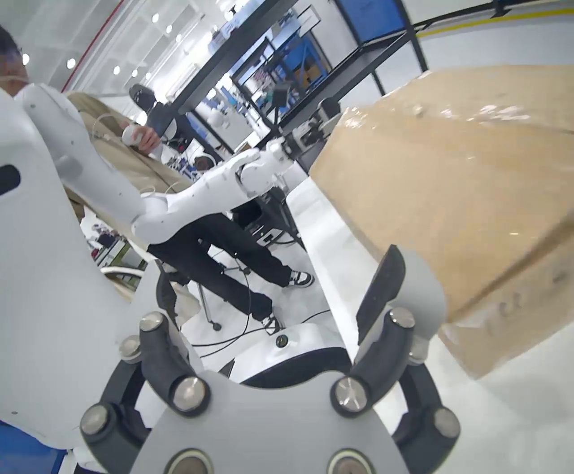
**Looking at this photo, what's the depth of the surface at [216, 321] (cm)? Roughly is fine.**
About 160 centimetres.

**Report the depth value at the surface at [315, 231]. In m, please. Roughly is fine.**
About 0.52 metres.

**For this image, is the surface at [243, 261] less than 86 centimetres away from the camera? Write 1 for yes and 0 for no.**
0

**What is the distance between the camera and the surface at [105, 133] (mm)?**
About 748 millimetres.

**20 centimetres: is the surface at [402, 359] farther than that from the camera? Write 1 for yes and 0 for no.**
0

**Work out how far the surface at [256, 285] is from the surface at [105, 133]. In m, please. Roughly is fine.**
About 1.17 metres.

